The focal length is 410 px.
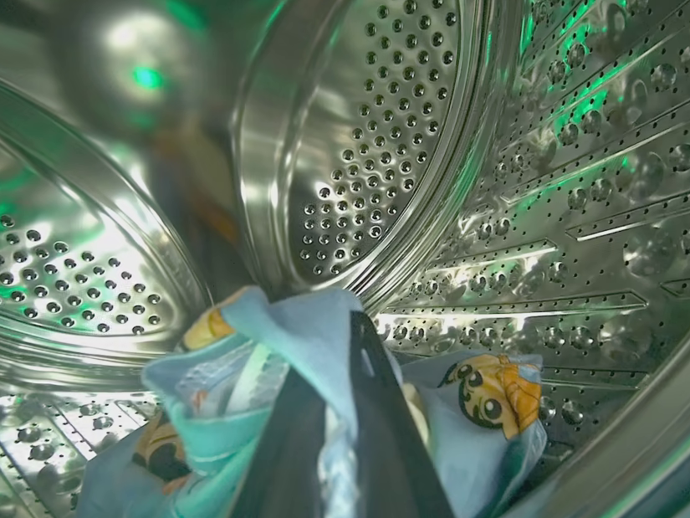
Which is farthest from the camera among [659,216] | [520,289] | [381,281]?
[381,281]

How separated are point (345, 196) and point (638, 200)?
0.691 ft

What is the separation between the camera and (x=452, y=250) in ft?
1.152

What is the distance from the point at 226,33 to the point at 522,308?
0.268m

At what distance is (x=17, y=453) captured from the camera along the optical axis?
0.856 ft

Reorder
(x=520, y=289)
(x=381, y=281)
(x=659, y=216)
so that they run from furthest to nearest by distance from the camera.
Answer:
(x=381, y=281)
(x=520, y=289)
(x=659, y=216)

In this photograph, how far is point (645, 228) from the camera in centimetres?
21.2

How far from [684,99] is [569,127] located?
0.238 ft

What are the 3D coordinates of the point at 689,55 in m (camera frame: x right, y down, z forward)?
(0.162, -0.096, 0.182)

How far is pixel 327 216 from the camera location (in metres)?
0.357

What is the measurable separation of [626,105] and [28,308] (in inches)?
17.30

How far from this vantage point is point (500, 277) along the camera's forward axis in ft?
0.987

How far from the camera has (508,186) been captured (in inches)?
12.12

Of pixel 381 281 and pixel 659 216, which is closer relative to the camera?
pixel 659 216

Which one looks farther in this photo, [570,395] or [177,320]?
[177,320]

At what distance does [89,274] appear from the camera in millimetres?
330

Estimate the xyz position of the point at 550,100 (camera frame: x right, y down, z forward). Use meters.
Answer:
(0.138, -0.106, 0.268)

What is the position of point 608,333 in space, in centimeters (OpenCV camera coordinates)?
(14.6, 4.2, 22.3)

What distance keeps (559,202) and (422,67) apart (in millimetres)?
148

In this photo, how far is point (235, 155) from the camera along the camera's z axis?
0.303m

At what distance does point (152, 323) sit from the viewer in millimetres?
369

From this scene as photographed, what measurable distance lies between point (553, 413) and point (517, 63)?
242mm

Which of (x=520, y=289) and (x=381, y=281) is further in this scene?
(x=381, y=281)
